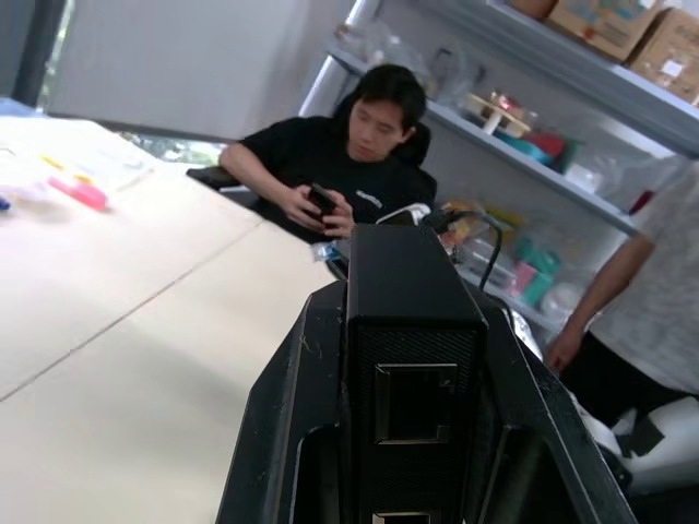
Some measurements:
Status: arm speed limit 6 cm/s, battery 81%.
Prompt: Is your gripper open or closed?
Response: I can't tell, because the tips of the gripper aren't clearly visible in this view.

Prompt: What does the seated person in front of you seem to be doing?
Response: Using a phone

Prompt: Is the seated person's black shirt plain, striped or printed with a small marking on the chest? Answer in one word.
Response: Printed

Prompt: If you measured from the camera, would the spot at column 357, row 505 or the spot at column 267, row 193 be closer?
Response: The spot at column 357, row 505.

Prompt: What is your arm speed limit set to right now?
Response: My arm speed limit is set to 6 cm/s.

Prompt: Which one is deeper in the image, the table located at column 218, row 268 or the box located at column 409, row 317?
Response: The table.

